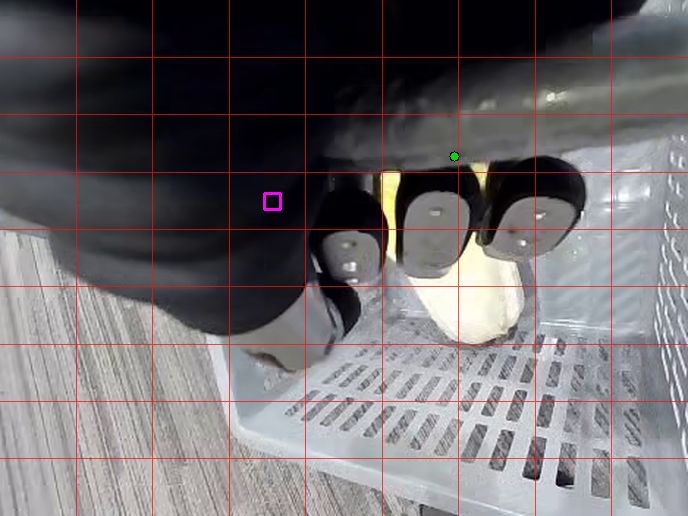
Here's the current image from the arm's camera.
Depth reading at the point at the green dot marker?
6.8 cm.
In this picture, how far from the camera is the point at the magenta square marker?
6.4 cm.
